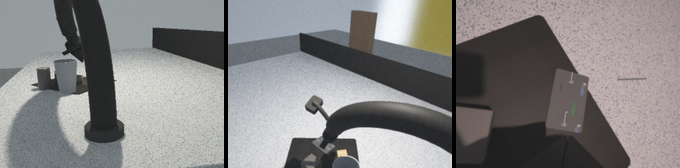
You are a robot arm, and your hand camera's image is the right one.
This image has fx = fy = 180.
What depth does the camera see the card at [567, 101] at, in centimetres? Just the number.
26.1

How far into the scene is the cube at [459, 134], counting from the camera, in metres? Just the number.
0.170

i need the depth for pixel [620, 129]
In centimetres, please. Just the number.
28.4

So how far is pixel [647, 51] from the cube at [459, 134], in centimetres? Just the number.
31.9

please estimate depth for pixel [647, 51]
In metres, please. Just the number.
0.337

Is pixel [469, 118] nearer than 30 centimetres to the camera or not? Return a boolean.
true

